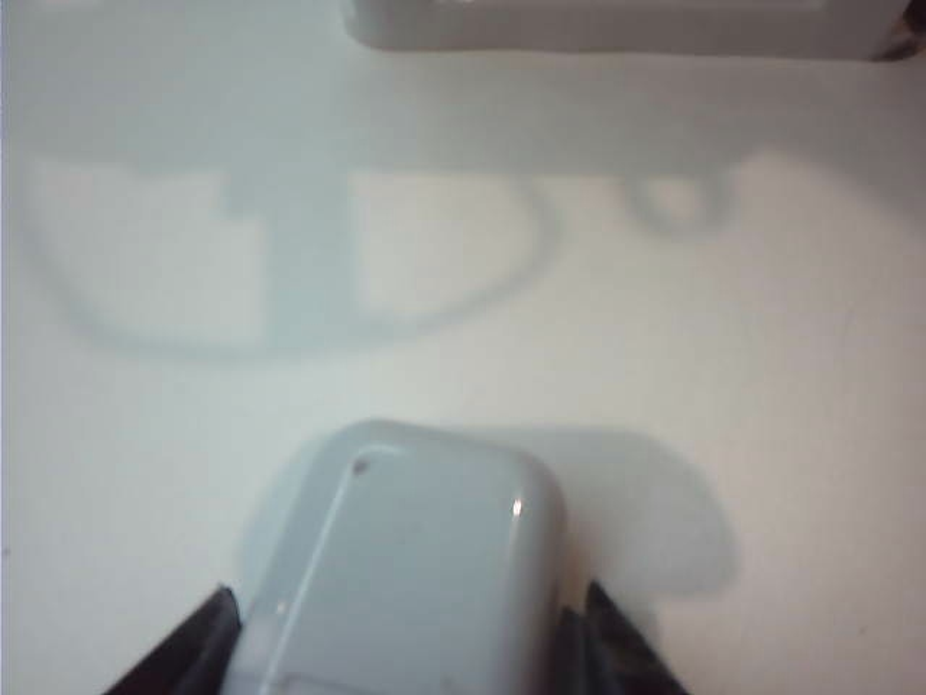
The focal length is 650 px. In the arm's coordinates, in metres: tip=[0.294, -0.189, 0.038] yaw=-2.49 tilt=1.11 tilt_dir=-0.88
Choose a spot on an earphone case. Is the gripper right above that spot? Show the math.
Earphone case: pixel (413, 559)
Spot straight below the gripper: (411, 612)
Offset right in the image ≈ 0.001 m
Offset up in the image ≈ 0.005 m
Image right, in the arm's axes = (cos(yaw), sin(yaw)) = (cos(-2.49), sin(-2.49)) = (-0.795, -0.606)
Image up, in the arm's axes = (-sin(yaw), cos(yaw)) = (0.606, -0.795)
Move = offset right × image right + offset up × image up = 0.001 × (-0.795, -0.606) + 0.005 × (0.606, -0.795) = (0.002, -0.005) m
New position = tip + move = (0.294, -0.189) + (0.002, -0.005) = (0.296, -0.194) m
Distance to move = √(0.002² + (-0.005)²) = 0.005 m
Lined up (within 0.02 m)? 0.005 < 0.02, so yes
